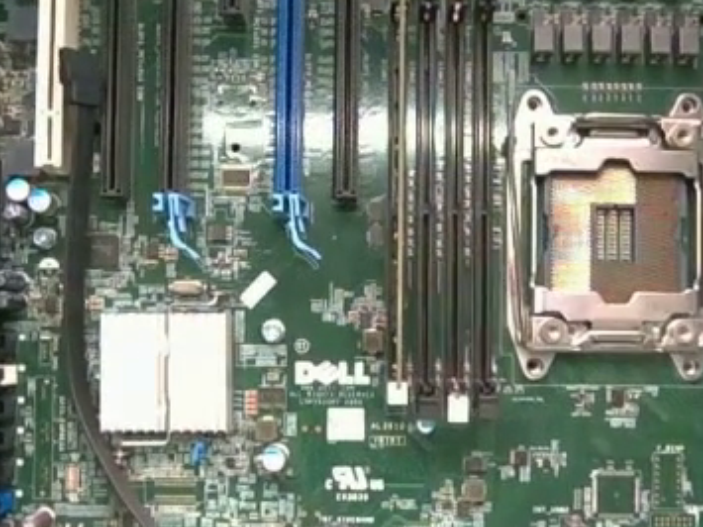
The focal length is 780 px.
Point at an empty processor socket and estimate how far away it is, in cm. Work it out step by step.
Location: (612, 228)
Edges: (614, 115), (614, 351)
Size in the image = 351 - 115 = 236 px
Physical size ≈ 8.4 cm
Distance from the camera = focal length · physical size / size in the image = 780 · 8.4 / 236 = 27.8 cm
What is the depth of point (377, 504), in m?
0.28
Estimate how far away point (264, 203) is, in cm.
28.0
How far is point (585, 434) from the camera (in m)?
0.28
